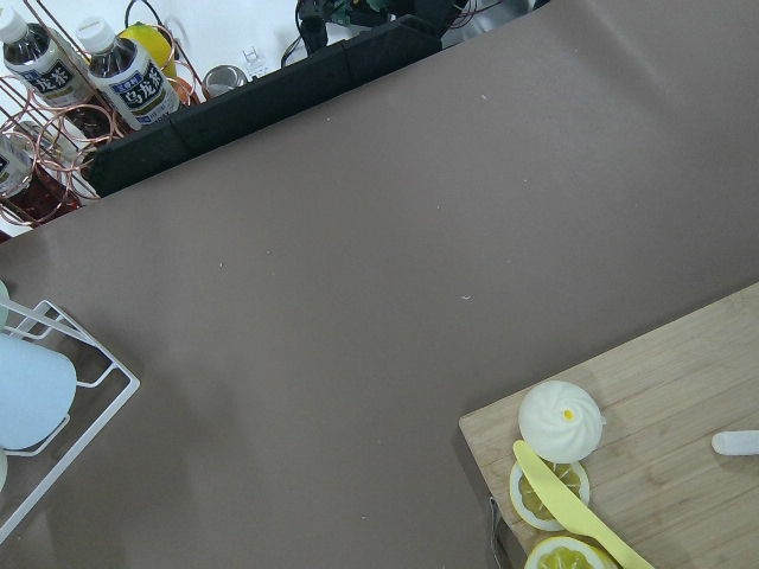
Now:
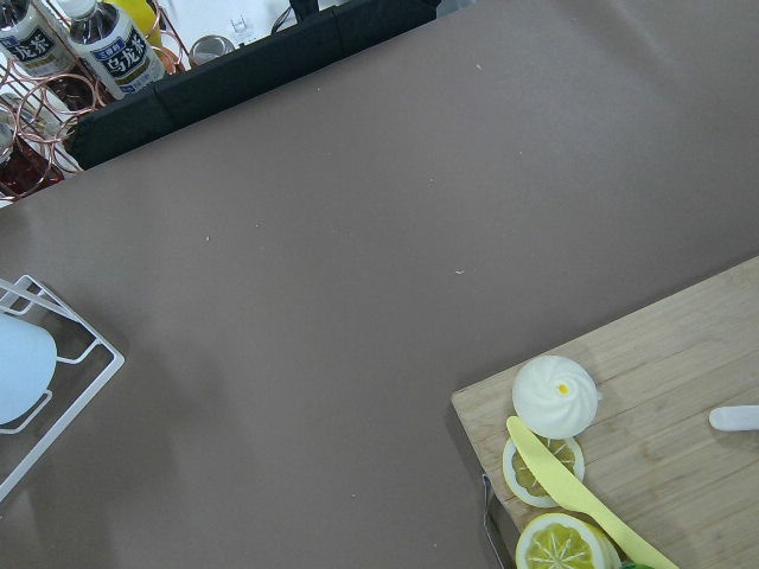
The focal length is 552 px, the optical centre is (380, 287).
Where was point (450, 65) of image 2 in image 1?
[455, 95]
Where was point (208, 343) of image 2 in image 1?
[221, 367]
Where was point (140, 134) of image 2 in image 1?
[156, 163]
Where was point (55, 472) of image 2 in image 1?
[72, 493]
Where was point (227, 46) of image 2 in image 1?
[239, 77]
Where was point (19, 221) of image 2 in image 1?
[38, 247]
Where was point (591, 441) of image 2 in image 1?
[596, 465]
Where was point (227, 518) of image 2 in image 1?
[239, 540]
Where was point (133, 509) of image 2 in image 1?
[148, 530]
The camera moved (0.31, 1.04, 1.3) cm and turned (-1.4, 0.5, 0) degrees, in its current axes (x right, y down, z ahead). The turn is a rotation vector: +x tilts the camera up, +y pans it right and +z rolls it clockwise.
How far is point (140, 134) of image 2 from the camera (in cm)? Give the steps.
Same point in image 1: (156, 163)
Lens distortion: small
With the camera's turn undone = (156, 163) rotated by (1.4, -0.5, 0) degrees = (149, 148)
Disparity in y = 148 − 134 = 14 px
Pixels from centre = 148 − 287 = -139 px
Depth = (focal length × move down − pixels from centre × move ahead) / disparity = (552 × 1.04 − (-139) × 1.3) / 14 = (574.08 − (-180.7)) / 14 = 754.78 / 14 = 53.9 cm
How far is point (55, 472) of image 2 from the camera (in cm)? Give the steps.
Same point in image 1: (72, 493)
Lens distortion: small
With the camera's turn undone = (72, 493) rotated by (1.4, -0.5, 0) degrees = (68, 479)
Disparity in x = 68 − 55 = 13 px
Pixels from centre = 68 − 380 = -312 px
Depth = (focal length × move right − pixels from centre × move ahead) / disparity = (552 × 0.31 − (-312) × 1.3) / 13 = (171.12 − (-405.6)) / 13 = 576.72 / 13 = 44.4 cm
